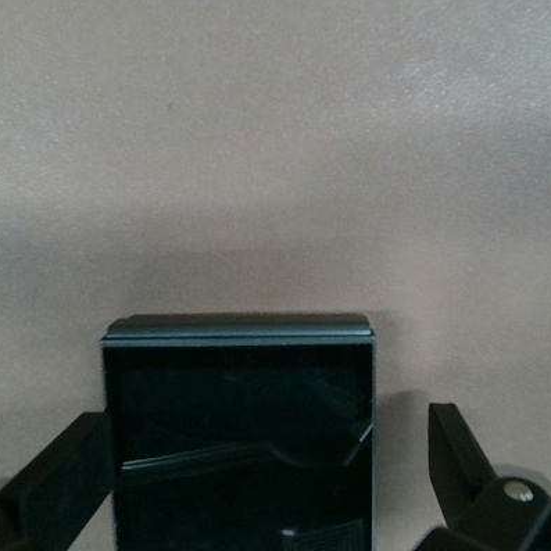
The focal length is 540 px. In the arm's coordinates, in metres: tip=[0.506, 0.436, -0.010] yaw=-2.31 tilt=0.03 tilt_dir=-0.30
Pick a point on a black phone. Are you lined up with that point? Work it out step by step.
Black phone: at (240, 433)
Where the gripper would land: (270, 415)
Error right in the picture ~ -0.007 m
Error up in the picture ~ 0.007 m, ignoring height (the point only appears below the landing spot because of the viewpoint)
Picture right, in the arm's axes = (cos(yaw), sin(yaw)) = (cos(-2.31), sin(-2.31)) = (-0.674, -0.739)
Picture up, in the arm's axes = (-sin(yaw), cos(yaw)) = (0.739, -0.674)
Move = error right * picture right + error up * picture up = -0.007 * (-0.674, -0.739) + 0.007 * (0.739, -0.674) = (0.010, 0.000) m
New position = tip + move = (0.506, 0.436) + (0.010, 0.000) = (0.516, 0.436) m
Length of the move = sqrt(0.010**2 + 0.000**2) = 0.010 m
Lined up (within 0.02 m)? 0.010 < 0.02, so yes
